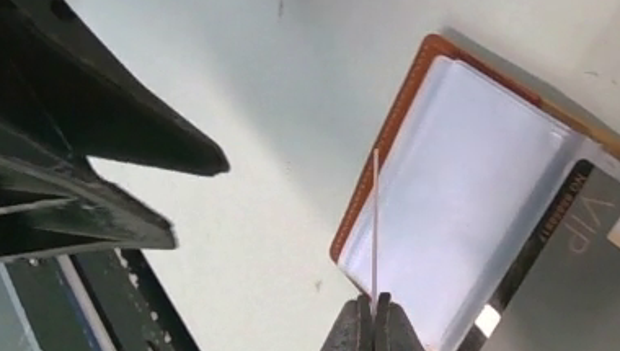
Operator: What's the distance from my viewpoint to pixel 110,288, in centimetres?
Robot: 44.5 centimetres.
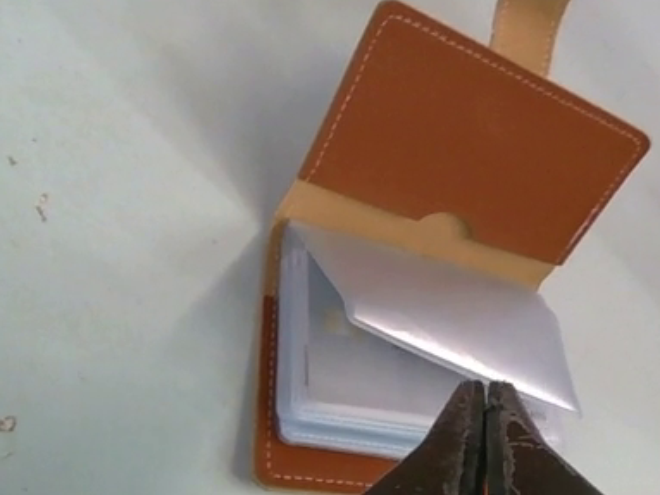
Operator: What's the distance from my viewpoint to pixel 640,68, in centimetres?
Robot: 39.9 centimetres.
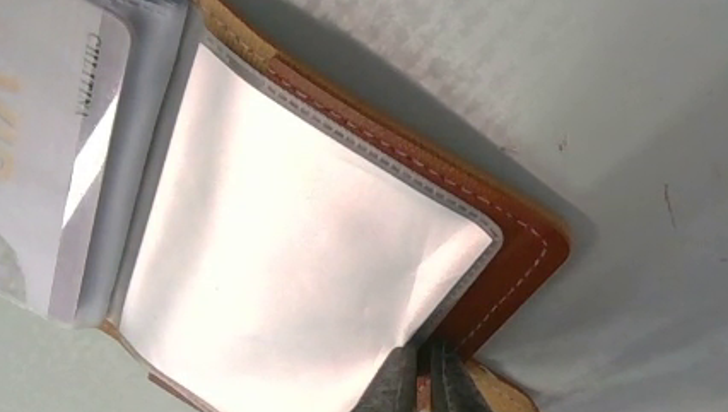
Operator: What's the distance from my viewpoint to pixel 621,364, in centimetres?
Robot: 13.4 centimetres.
